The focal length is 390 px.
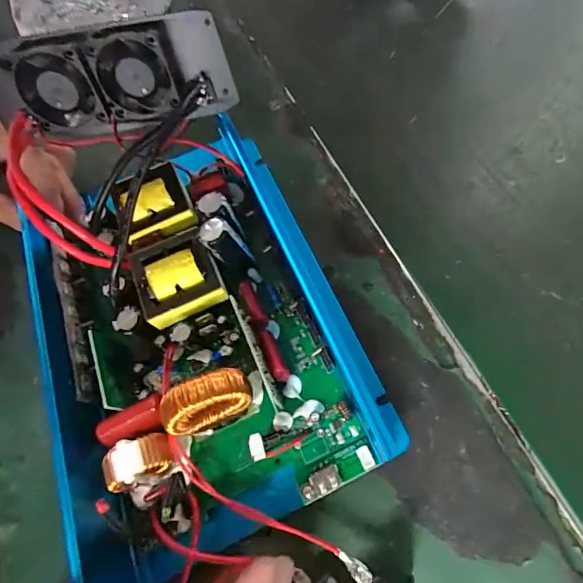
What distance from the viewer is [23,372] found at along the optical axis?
27.4cm

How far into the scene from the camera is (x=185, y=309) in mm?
224

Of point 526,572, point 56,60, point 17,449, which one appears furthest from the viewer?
point 17,449

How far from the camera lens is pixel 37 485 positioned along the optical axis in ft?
0.806

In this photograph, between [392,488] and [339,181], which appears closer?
[392,488]

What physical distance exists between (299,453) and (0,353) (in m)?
0.216

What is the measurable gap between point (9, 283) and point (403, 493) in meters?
0.306

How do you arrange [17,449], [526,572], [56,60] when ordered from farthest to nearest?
1. [17,449]
2. [56,60]
3. [526,572]

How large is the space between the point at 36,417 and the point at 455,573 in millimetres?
258

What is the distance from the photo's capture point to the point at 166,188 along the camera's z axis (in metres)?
0.254

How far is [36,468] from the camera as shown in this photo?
0.250 m

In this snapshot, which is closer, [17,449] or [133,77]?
[133,77]

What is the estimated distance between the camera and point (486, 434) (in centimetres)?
20.3

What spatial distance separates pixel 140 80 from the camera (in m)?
0.233

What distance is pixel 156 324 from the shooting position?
22.5 centimetres

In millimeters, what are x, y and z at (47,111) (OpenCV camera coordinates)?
(-134, -100, 236)

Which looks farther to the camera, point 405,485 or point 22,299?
point 22,299

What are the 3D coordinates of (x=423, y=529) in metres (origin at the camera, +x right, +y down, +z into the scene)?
(0.069, 0.124, 0.194)

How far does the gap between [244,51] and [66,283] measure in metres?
0.266

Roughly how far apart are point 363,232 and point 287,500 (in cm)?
17.4

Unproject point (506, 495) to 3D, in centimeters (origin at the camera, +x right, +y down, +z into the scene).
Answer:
(11.3, 10.7, 19.0)

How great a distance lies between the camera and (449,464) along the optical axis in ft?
0.662

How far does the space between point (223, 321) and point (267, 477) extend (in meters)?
0.087
